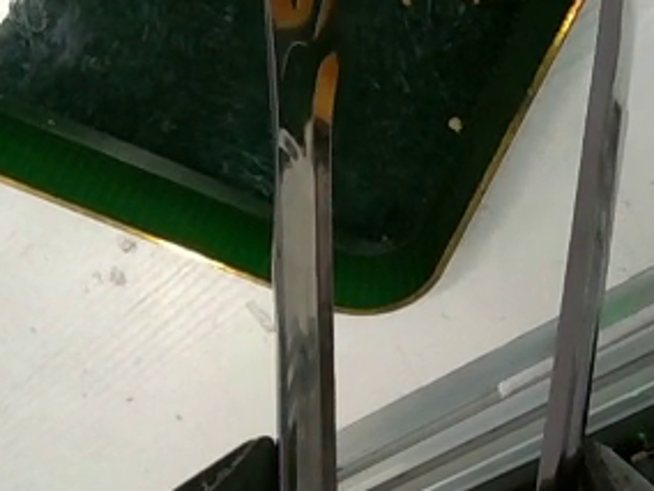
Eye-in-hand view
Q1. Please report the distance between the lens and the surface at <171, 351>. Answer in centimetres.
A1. Approximately 35.2 centimetres.

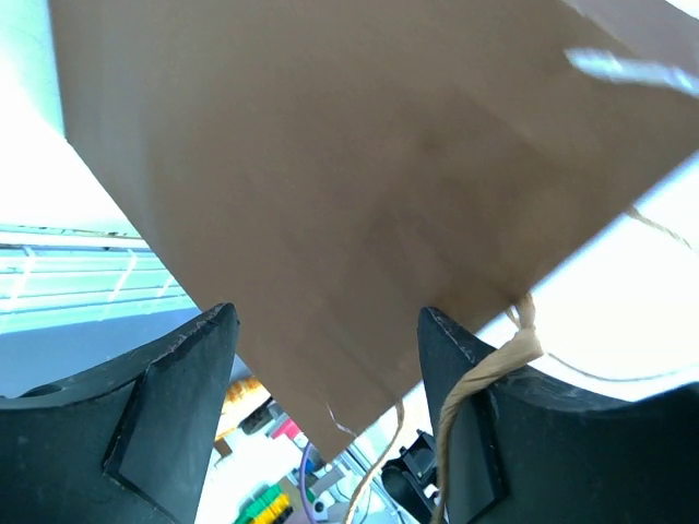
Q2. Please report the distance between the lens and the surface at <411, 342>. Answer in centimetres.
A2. Approximately 14.4 centimetres.

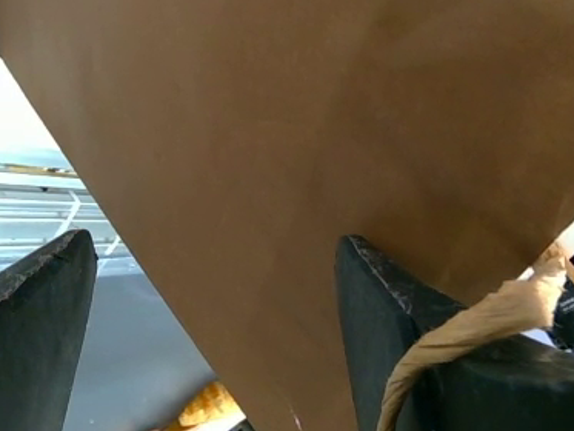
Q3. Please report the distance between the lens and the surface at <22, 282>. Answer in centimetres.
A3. Approximately 10.4 centimetres.

